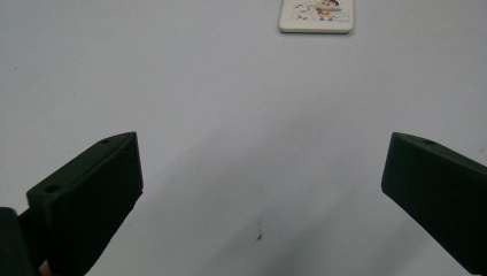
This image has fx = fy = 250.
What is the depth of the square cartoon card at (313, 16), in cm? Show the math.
Real size ≈ 5.7 cm
Endpoints: (280, 16), (353, 16)
Apparent size = 353 - 280 = 73 px
Depth = focal length · real size / apparent size = 250 · 5.7 / 73 = 19.5 cm
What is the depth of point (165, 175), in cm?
16.1
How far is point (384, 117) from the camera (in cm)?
15.7
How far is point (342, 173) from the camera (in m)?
0.145
